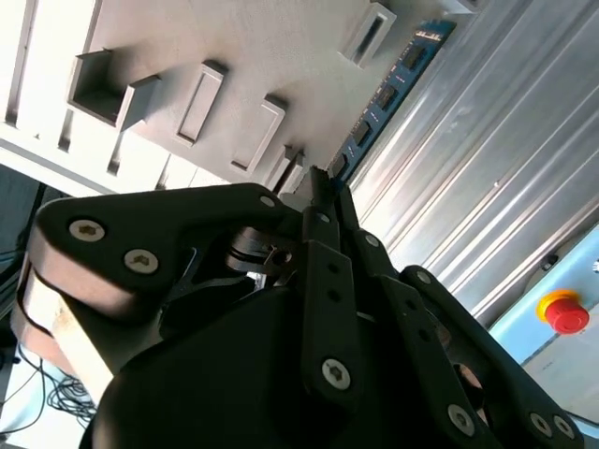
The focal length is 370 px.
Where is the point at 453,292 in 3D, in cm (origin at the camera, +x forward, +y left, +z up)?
(35.4, -14.9, -6.8)

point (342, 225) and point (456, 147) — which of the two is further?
point (456, 147)

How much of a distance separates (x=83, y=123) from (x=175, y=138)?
7.8 cm

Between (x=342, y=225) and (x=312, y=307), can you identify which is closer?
(x=312, y=307)

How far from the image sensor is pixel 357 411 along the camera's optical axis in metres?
0.07

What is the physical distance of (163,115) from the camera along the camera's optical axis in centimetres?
27.0

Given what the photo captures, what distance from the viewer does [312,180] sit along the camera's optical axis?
160mm

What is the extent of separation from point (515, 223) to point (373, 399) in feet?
0.98

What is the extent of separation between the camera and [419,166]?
29.2cm

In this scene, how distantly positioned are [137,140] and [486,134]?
0.27 meters

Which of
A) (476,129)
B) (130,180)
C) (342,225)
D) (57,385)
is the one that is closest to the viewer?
(342,225)

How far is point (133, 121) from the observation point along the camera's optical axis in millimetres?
253

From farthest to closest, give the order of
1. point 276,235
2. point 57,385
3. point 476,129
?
1. point 57,385
2. point 476,129
3. point 276,235

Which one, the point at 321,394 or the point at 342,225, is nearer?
the point at 321,394

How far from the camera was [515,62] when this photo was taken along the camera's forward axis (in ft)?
0.83

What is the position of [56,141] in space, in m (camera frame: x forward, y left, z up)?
(0.289, 0.191, 0.063)

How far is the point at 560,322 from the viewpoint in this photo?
0.30 meters

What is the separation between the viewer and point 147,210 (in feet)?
0.29

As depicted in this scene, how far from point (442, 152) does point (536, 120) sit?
71 mm

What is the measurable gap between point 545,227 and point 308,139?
0.22 m

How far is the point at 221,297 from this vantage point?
0.10 metres

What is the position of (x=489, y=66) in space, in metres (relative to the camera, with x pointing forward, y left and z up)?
(0.254, -0.132, 0.107)

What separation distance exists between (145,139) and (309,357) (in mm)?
265
